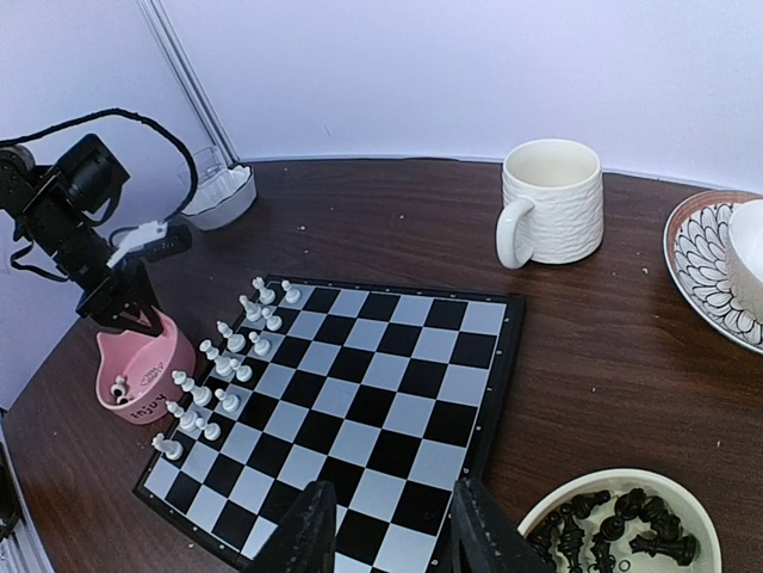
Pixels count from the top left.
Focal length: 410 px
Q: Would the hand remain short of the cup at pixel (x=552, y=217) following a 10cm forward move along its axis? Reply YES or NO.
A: YES
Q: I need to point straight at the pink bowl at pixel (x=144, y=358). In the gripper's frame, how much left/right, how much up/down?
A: Shift 295mm to the left and 165mm down.
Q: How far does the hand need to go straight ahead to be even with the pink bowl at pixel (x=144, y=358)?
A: It's 287mm.
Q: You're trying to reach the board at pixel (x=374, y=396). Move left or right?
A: The answer is left.
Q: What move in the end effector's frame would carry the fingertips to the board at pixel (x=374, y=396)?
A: Move 12mm to the left, 112mm down and 178mm forward.
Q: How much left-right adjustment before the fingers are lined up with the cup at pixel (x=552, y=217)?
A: Roughly 138mm to the right.
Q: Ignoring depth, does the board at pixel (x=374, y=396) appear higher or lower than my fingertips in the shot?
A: The board at pixel (x=374, y=396) is higher in the shot.
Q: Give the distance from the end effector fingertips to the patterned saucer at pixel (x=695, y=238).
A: 373mm from the fingertips.
